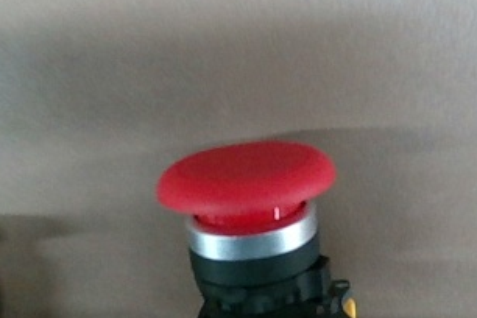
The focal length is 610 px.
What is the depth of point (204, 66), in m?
0.16
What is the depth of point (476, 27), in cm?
15.2
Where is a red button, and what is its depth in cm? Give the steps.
Pixel: (250, 187)
Endpoints: (159, 199), (334, 177)
Span in pixels = √((334 - 159)² + (199 - 177)²) = 176 px
Actual span ≈ 4.0 cm
Distance from the camera = focal length · actual span / span in pixels = 610 · 4.0 / 176 = 13.9 cm
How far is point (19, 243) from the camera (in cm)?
17.0
